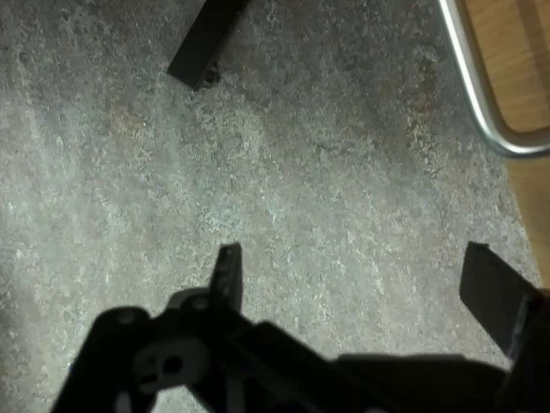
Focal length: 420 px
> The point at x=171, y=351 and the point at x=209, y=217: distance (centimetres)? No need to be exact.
82 cm
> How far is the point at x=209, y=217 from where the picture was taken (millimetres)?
919 mm
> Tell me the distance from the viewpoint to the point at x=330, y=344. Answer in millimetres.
914 mm
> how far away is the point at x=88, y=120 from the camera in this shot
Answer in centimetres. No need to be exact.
93 cm
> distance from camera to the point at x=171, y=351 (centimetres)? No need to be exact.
11 cm
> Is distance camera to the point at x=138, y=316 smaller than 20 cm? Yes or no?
Yes
